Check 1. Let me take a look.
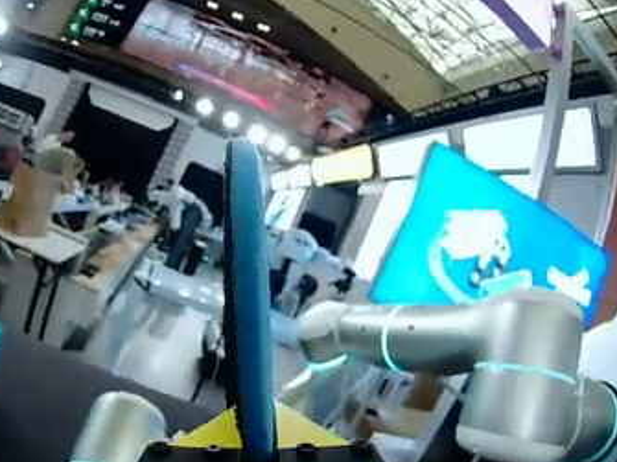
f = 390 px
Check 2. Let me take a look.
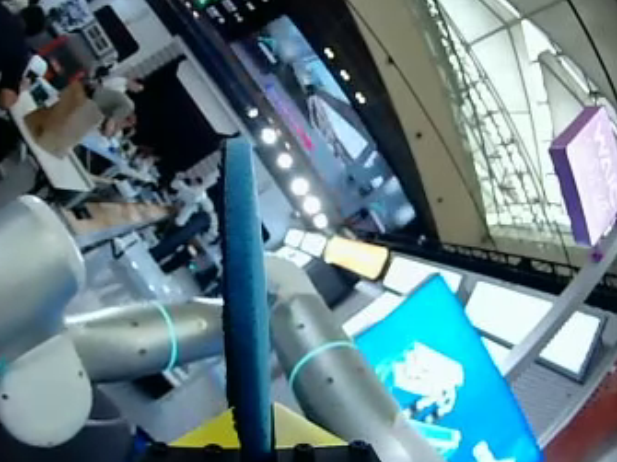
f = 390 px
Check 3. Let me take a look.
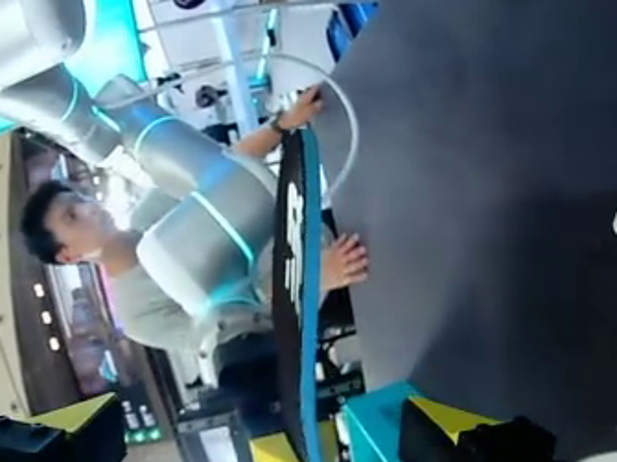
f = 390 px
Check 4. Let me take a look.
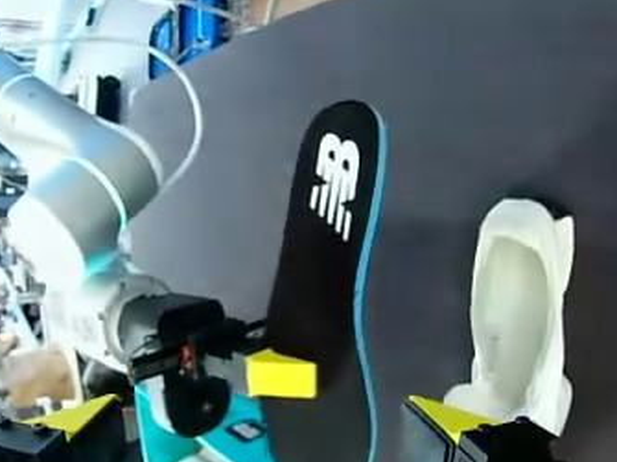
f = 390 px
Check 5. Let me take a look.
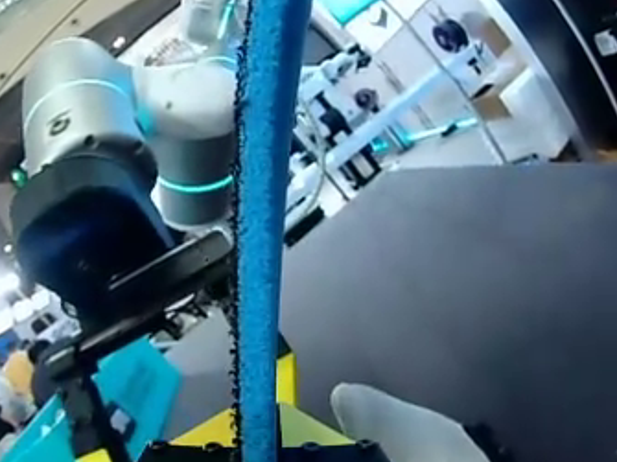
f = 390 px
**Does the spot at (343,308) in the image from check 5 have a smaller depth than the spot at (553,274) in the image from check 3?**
no

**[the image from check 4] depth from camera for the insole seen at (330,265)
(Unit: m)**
around 0.19 m

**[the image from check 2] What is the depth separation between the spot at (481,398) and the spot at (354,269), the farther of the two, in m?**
around 4.50 m

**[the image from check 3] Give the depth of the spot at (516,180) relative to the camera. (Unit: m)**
around 0.35 m

